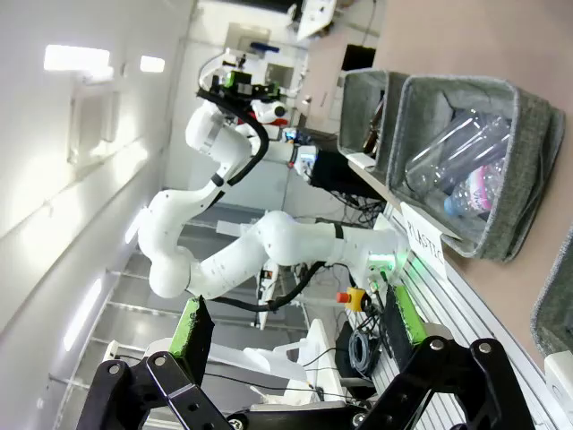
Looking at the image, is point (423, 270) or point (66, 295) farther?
point (66, 295)

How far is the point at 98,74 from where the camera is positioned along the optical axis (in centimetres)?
225.7

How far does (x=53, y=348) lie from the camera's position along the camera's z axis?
2.05 m

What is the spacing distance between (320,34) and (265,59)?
287.8 cm

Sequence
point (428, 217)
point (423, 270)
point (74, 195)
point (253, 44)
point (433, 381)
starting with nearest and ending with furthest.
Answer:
point (433, 381) → point (428, 217) → point (423, 270) → point (74, 195) → point (253, 44)

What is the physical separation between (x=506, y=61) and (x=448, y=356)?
1.700 ft

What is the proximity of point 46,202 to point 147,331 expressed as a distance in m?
1.89

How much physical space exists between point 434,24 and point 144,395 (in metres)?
0.81

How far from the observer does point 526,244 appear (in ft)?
1.13

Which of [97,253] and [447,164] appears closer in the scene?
[447,164]

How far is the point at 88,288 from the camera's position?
2722mm

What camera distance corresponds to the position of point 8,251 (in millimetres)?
1484

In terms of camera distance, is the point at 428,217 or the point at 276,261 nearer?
the point at 428,217

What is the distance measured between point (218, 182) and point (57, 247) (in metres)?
2.11

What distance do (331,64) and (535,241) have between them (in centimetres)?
185.6

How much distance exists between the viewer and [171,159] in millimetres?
5255

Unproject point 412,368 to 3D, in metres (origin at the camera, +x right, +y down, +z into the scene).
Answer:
(0.038, 0.045, 0.087)

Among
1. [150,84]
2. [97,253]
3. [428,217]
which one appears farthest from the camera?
[150,84]

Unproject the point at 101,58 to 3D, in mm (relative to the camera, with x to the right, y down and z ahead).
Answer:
(-1557, -1369, 2217)

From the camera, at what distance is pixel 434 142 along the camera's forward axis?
558 millimetres

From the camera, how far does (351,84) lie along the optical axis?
0.84 meters

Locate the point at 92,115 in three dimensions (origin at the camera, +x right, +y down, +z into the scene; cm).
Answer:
(-162.8, -88.9, 232.4)

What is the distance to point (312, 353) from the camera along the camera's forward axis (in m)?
1.07
